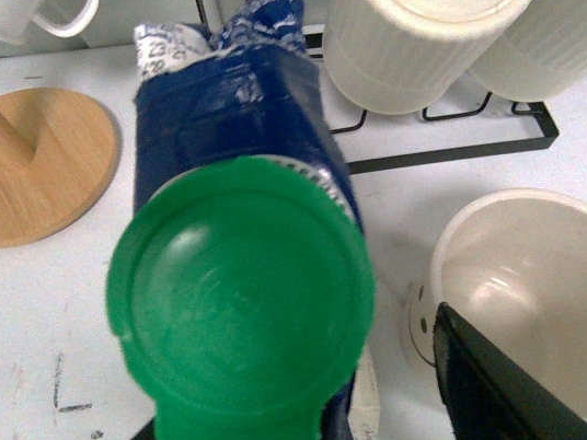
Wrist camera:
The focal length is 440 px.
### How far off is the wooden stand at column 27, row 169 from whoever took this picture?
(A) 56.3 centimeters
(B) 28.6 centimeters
B

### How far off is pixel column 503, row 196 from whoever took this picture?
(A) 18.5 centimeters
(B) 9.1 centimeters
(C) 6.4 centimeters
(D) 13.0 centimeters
A

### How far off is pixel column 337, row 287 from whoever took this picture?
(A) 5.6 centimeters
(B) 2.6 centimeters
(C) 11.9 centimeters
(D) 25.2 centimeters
A

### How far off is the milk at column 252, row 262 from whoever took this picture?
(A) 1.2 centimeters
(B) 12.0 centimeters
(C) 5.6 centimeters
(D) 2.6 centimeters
C

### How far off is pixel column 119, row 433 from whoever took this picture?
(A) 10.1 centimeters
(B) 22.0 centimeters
B

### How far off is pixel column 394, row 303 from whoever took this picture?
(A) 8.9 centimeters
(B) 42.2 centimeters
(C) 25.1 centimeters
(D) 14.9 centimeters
C

